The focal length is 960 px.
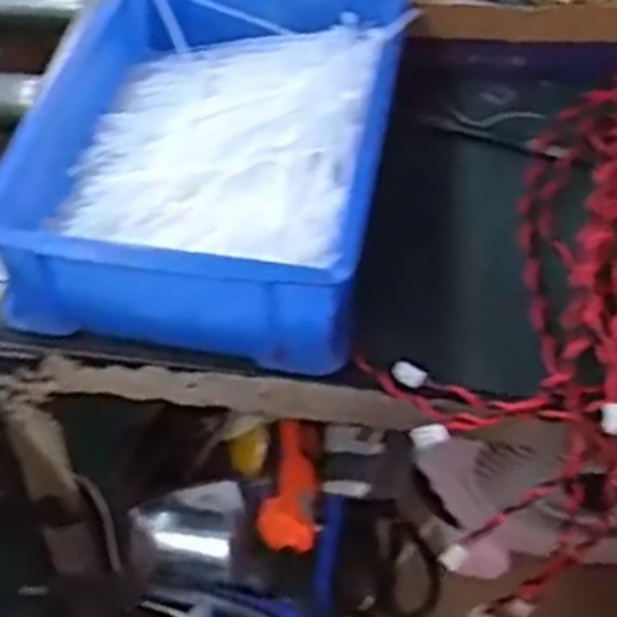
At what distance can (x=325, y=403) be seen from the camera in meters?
0.55

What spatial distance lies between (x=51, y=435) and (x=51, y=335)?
9.4 cm

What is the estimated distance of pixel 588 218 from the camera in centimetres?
59.9

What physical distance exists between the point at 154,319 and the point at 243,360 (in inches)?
2.13

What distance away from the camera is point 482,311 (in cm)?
58.1

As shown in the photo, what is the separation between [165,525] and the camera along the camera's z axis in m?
0.80

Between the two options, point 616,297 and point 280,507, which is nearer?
point 616,297

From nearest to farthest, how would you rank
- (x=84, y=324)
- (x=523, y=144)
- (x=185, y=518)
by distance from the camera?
(x=84, y=324)
(x=523, y=144)
(x=185, y=518)

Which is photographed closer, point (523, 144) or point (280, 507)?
point (523, 144)

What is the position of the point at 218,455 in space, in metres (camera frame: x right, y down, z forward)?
(-0.087, 0.136, 0.936)

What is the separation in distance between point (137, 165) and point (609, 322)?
28.8 cm

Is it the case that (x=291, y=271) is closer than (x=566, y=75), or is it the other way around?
(x=291, y=271)

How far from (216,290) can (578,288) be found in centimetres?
20.1

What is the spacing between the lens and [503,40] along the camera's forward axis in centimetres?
70.3

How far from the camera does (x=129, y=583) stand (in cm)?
80.4

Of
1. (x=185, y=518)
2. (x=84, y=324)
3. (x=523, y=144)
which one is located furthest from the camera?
(x=185, y=518)

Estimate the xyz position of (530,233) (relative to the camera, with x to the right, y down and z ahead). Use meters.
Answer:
(0.136, -0.048, 0.613)

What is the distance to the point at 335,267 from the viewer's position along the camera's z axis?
1.577ft

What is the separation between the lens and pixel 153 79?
66.3 centimetres

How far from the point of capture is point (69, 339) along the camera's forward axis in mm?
545

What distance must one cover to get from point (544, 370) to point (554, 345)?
0.02 m

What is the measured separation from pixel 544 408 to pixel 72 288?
0.851 feet

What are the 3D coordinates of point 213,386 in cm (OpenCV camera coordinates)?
(-5.5, 4.3, 55.8)
